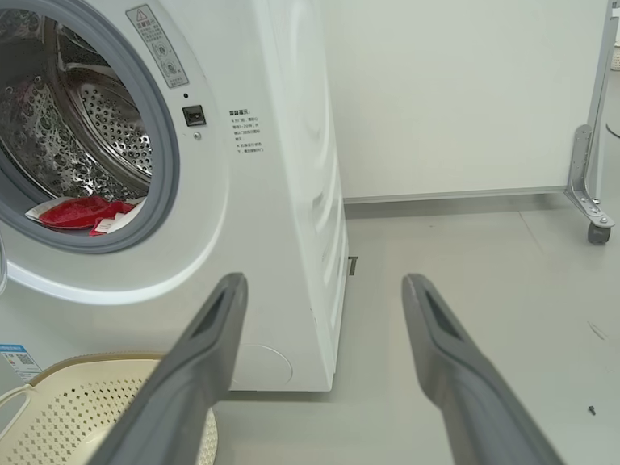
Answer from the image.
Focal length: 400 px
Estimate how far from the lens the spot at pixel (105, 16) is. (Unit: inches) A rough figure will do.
16 in
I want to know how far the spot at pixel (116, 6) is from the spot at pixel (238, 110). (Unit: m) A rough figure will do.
0.15 m
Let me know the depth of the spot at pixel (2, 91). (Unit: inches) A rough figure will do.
23 in
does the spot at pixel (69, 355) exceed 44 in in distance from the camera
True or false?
False
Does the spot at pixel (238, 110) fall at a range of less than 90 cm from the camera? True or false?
True
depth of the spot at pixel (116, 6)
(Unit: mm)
408 mm
